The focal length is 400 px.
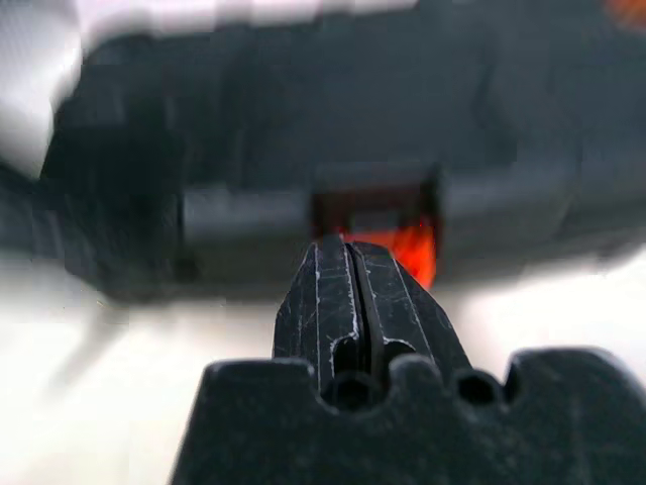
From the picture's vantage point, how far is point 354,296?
2.92 inches

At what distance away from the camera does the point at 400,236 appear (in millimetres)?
144

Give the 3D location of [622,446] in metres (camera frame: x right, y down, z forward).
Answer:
(0.034, 0.023, 0.044)

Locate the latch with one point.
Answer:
[394,244]

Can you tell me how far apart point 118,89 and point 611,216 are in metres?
0.202

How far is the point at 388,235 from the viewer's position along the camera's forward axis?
0.145m

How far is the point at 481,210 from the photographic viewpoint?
0.431 ft

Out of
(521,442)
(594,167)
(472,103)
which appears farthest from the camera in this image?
(472,103)

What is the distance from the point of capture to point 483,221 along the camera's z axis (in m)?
0.125

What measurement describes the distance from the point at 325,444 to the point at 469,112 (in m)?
0.137

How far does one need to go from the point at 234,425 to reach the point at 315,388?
13 millimetres

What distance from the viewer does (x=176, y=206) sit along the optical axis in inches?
5.58

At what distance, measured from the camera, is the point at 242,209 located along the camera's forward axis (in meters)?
0.133

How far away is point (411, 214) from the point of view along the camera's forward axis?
5.54 inches

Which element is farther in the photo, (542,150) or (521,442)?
(542,150)

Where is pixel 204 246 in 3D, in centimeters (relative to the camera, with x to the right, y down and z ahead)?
(-4.0, 0.2, 13.9)

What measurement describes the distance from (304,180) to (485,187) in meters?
0.058

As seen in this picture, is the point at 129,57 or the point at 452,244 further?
the point at 129,57
